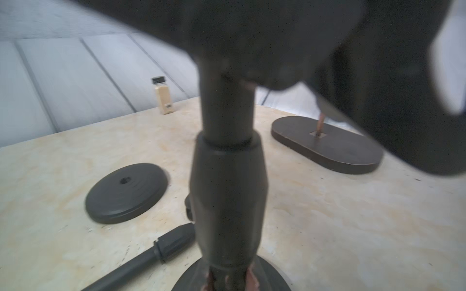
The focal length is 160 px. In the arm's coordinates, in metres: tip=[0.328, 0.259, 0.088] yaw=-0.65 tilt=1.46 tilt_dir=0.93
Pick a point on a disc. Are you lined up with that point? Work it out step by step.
Disc: at (128, 191)
Where the gripper would land if lowered straight down: below the picture
Gap right in the picture ~ -0.151 m
Gap up in the picture ~ 0.116 m
Picture right, in the arm's axes = (cos(yaw), sin(yaw)) = (cos(-0.65), sin(-0.65)) = (0.796, -0.605)
Picture up, in the arm's axes = (-sin(yaw), cos(yaw)) = (0.605, 0.796)
Move = gap right * picture right + gap up * picture up = -0.151 * (0.796, -0.605) + 0.116 * (0.605, 0.796) = (-0.050, 0.184) m
Goal = tip + move = (0.328, 0.259) + (-0.050, 0.184) = (0.278, 0.443) m
Distance to move = sqrt((-0.050)**2 + 0.184**2) = 0.191 m
Lined up (within 0.02 m)? 0.191 >= 0.02, so no
